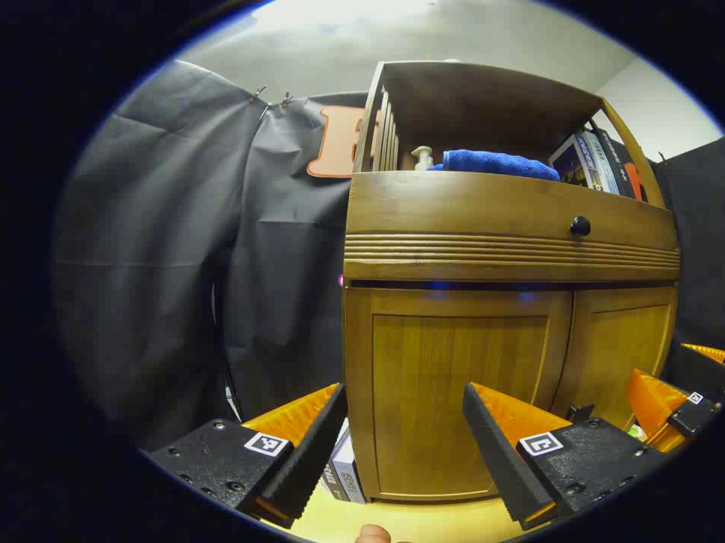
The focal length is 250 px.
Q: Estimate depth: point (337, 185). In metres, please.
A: Roughly 0.680 metres
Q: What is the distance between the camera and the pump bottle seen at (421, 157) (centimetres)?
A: Roughly 51.9 centimetres
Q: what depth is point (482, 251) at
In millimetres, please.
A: Roughly 228 millimetres
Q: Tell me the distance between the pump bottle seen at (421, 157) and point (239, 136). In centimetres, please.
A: Roughly 59.1 centimetres
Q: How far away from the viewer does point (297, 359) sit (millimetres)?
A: Roughly 601 millimetres
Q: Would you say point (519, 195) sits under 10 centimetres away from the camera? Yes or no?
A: No
